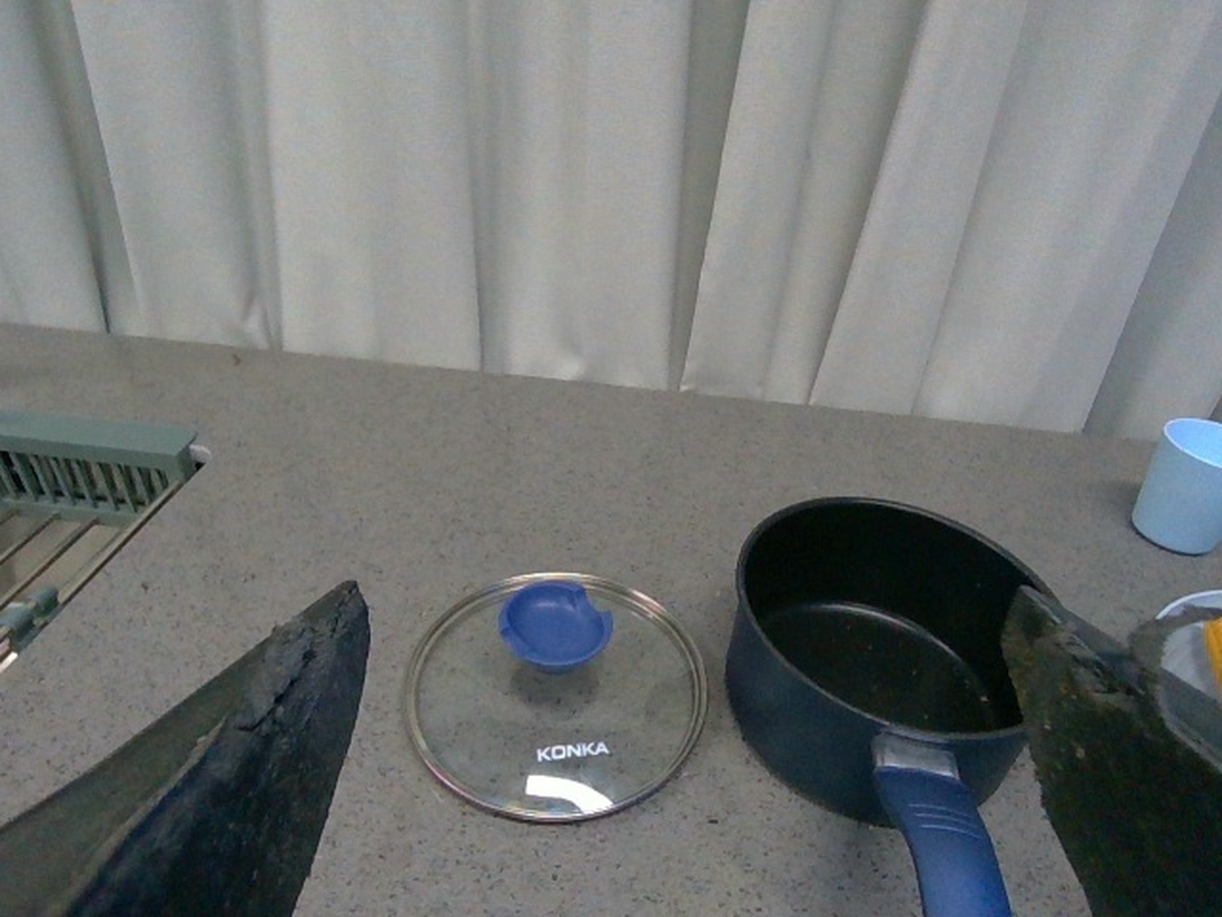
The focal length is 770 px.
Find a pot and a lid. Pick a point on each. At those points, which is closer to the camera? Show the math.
Pot: pixel (814, 698), depth: about 33.0 cm
Lid: pixel (552, 698), depth: about 41.9 cm
Comparison: 33.0 < 41.9
Closer to the camera: pot
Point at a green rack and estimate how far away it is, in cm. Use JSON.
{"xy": [86, 469], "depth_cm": 61.6}
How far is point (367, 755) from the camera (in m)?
0.383
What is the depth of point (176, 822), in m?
0.062
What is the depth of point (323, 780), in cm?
8.6
